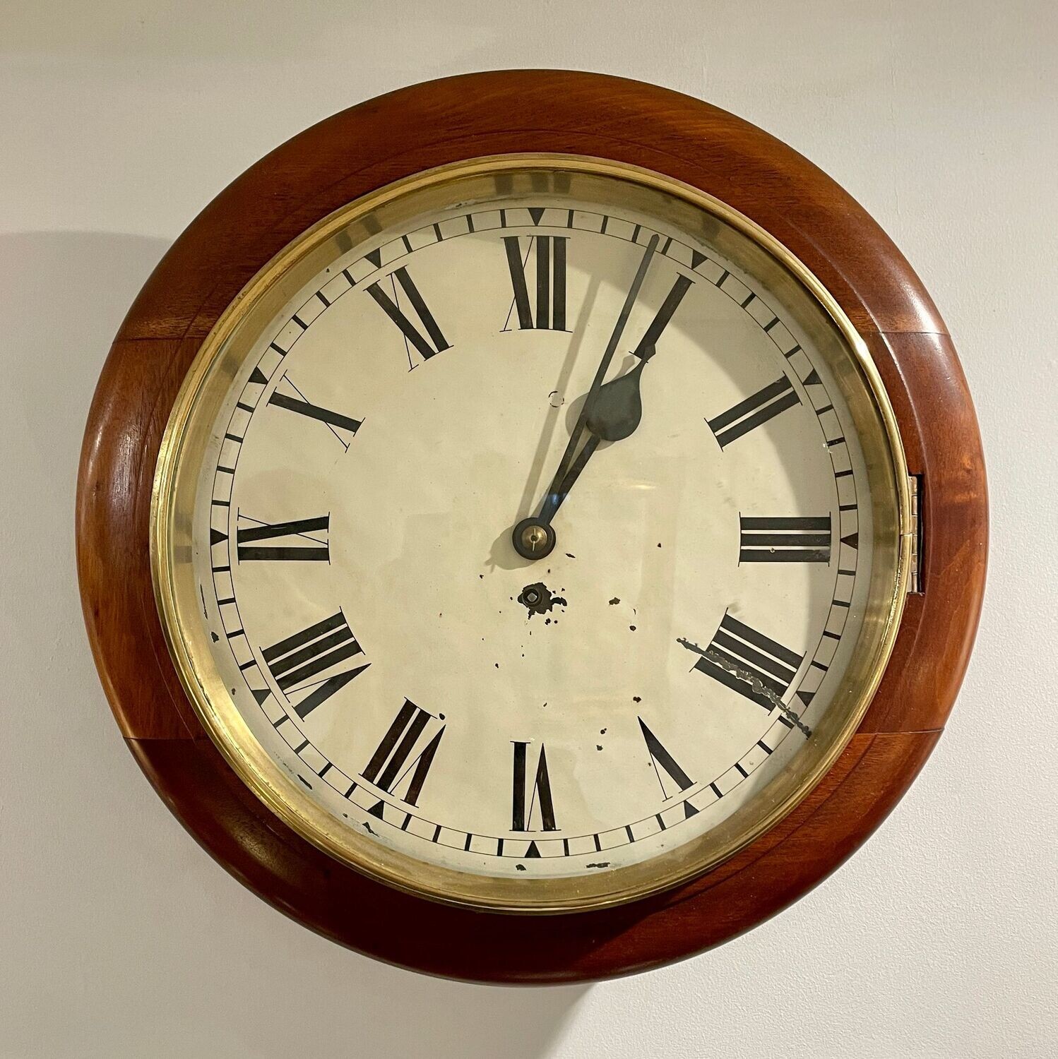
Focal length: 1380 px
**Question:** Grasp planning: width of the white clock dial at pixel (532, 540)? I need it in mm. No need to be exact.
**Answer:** About 306 millimeters

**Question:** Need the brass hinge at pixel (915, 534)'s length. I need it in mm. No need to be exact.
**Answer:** About 49 millimeters

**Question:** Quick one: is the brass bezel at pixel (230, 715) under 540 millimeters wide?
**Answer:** Yes

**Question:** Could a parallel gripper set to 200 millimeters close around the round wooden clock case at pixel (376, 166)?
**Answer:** No

